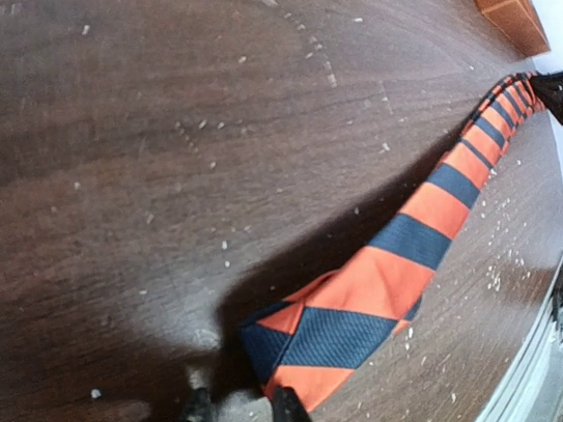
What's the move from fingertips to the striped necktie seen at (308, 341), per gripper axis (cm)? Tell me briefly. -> Approximately 2.0cm to the right, 1.1cm up and 1.4cm forward.
